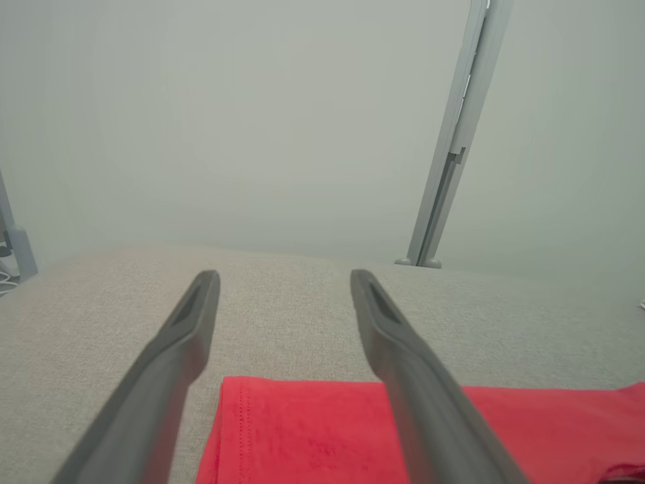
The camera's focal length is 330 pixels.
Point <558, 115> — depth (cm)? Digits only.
68.0
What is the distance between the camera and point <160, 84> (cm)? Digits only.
58.9
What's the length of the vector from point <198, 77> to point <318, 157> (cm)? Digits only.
27.6
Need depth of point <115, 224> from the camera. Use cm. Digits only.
71.4
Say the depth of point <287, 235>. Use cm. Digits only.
75.8
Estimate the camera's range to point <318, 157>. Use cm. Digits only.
68.3
